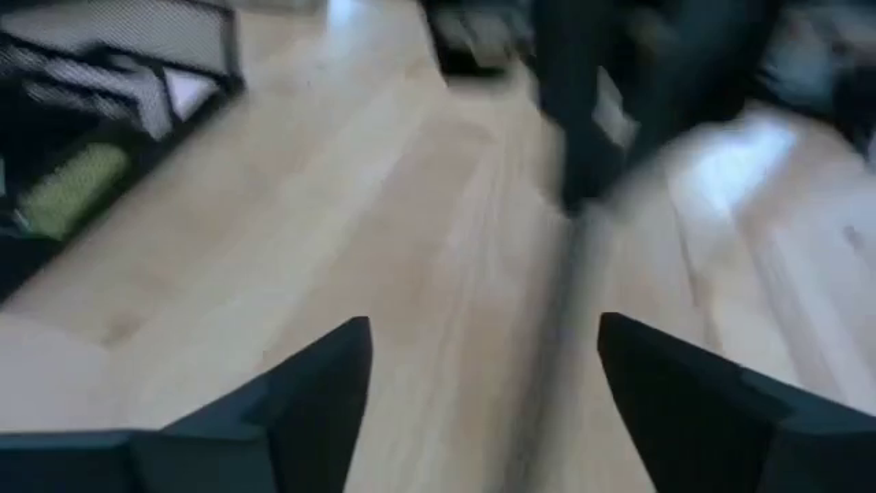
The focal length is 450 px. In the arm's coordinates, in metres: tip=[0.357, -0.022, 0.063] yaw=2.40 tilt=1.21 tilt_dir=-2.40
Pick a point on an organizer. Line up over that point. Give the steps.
Organizer: at (86, 114)
Going straight down, the gripper lands at: (422, 452)
Error right in the picture ≈ -0.175 m
Error up in the picture ≈ 0.132 m
Picture right, in the arm's axes = (cos(yaw), sin(yaw)) = (cos(2.40), sin(2.40)) = (-0.737, 0.675)
Picture up, in the arm's axes = (-sin(yaw), cos(yaw)) = (-0.675, -0.737)
Move = error right × picture right + error up × picture up = -0.175 × (-0.737, 0.675) + 0.132 × (-0.675, -0.737) = (0.040, -0.215) m
New position = tip + move = (0.357, -0.022) + (0.040, -0.215) = (0.397, -0.237) m
Distance to move = √(0.040² + (-0.215)²) = 0.219 m
Lined up before the move (within 0.02 m)? 0.219 ≥ 0.02, so no
